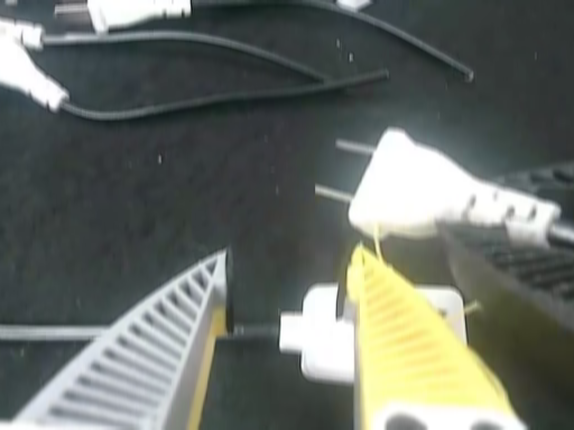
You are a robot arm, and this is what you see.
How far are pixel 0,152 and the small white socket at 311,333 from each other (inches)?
5.2
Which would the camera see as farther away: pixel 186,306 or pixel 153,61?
pixel 153,61
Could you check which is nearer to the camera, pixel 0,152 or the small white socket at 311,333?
small white socket at 311,333
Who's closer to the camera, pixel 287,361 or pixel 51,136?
pixel 287,361
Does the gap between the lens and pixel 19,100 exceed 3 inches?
yes
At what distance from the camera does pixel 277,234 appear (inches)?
7.2
